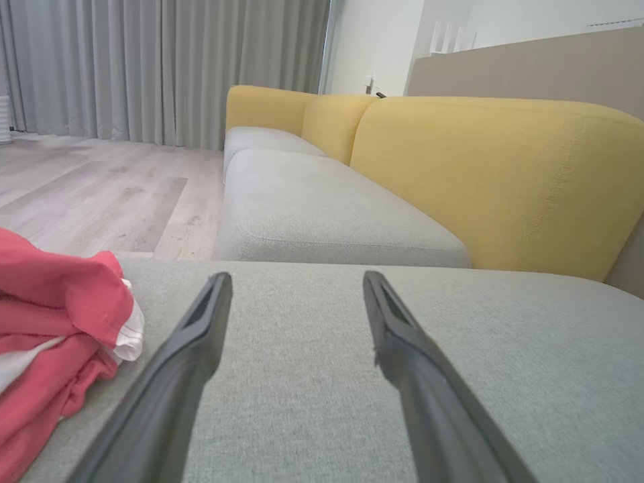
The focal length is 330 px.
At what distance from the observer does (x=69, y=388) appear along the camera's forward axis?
0.187 m

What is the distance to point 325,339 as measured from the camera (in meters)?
0.298

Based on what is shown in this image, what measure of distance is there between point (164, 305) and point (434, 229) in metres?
0.670

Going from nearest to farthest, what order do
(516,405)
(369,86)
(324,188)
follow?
(516,405)
(324,188)
(369,86)

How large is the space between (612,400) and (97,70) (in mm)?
3965

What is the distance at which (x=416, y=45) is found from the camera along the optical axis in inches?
69.89

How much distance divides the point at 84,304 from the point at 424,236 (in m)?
0.682

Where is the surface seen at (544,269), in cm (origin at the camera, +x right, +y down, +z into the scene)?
(49.2, 6.2, 75.2)

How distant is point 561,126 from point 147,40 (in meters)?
3.515

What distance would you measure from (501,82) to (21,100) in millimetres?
3908

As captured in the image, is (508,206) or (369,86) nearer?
(508,206)

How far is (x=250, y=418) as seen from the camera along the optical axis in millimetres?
213

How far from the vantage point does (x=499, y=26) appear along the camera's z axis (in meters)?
1.602

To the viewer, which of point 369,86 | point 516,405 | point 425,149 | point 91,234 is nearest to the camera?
point 516,405

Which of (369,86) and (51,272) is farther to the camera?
(369,86)

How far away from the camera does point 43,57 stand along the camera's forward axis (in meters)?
2.778

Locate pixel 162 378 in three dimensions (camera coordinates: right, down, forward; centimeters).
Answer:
(-3.3, 2.8, 6.3)

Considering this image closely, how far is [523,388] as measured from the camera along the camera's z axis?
0.935ft

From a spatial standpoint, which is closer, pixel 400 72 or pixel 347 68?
pixel 400 72

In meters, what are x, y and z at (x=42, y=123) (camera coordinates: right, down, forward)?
(-2.717, -1.158, 2.952)

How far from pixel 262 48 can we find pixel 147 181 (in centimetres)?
206.0

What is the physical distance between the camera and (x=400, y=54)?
6.343 ft

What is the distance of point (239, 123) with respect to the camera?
9.301 ft
